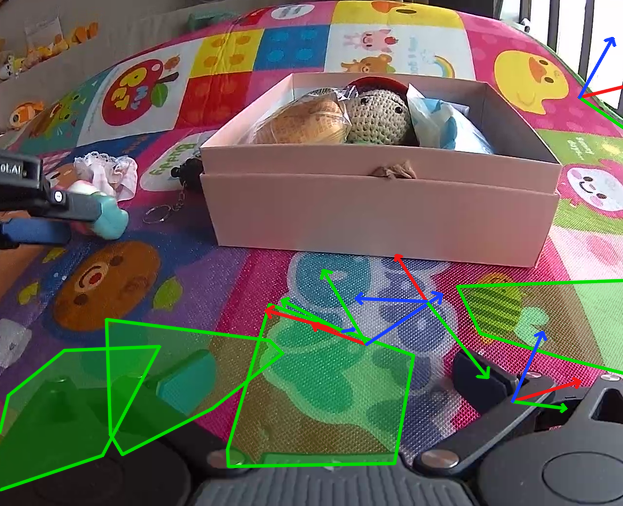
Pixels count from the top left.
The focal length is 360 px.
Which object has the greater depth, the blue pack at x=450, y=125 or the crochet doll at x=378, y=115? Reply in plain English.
Of the two, the blue pack at x=450, y=125 and the crochet doll at x=378, y=115, the farther is the crochet doll.
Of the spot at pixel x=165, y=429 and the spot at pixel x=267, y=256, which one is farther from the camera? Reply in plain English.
Of the pair the spot at pixel x=267, y=256 and the spot at pixel x=165, y=429, the one farther out is the spot at pixel x=267, y=256.
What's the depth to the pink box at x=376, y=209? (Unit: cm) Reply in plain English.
The distance between the camera and the pink box at x=376, y=209 comes out to 18.9 cm.
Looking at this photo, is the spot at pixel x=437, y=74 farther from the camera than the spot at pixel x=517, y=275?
Yes.
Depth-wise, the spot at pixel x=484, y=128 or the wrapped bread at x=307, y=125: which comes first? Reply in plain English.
Comparing the spot at pixel x=484, y=128 and the wrapped bread at x=307, y=125, the smaller distance from the camera belongs to the wrapped bread at x=307, y=125.
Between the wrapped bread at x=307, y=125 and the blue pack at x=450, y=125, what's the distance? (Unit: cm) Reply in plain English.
As the crow flies, the wrapped bread at x=307, y=125 to the blue pack at x=450, y=125 is 8.9 cm.
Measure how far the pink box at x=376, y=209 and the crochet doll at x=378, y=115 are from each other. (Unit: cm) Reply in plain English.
Between the pink box at x=376, y=209 and the crochet doll at x=378, y=115, the distance is 9.2 cm.
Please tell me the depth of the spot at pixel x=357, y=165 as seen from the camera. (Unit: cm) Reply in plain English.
Relative to the camera, the spot at pixel x=357, y=165 sits at a depth of 17.7 cm.
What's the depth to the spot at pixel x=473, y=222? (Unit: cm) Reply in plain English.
The spot at pixel x=473, y=222 is at a depth of 17.9 cm.
